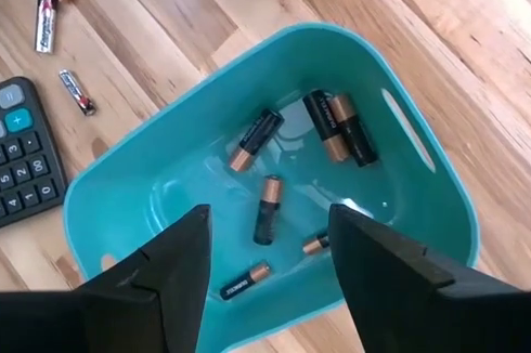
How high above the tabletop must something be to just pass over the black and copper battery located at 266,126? 0.6 inches
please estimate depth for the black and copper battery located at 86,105 11.5 inches
